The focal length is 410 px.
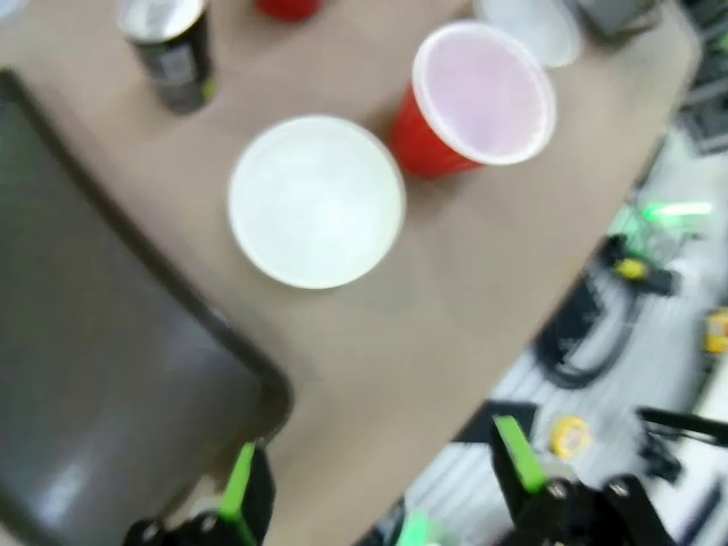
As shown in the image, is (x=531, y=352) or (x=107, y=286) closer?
(x=107, y=286)

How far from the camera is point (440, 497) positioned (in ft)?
1.672

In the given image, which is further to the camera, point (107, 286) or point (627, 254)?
point (627, 254)

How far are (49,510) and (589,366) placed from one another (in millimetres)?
686

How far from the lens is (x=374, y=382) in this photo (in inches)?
12.38

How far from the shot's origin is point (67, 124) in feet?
0.828

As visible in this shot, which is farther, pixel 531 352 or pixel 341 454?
pixel 531 352

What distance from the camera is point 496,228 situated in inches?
13.45

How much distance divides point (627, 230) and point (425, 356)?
1.411 feet

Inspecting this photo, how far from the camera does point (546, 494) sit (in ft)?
0.280

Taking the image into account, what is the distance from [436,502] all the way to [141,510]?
0.394 meters

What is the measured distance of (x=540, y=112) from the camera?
0.234 metres

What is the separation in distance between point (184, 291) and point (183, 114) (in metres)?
0.139

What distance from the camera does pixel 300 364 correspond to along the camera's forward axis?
300mm

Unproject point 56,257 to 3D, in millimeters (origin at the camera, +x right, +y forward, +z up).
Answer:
(-213, 240, 17)

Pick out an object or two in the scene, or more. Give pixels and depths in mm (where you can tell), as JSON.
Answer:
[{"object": "can", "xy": [174, 46], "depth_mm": 196}, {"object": "cream bowl", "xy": [316, 203]}, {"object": "tray", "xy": [91, 388], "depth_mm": 247}, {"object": "red cup", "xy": [478, 100], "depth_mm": 253}]

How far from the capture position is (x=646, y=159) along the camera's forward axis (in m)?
0.368

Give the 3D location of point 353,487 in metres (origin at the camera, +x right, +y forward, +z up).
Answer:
(-0.002, 0.311, -0.169)
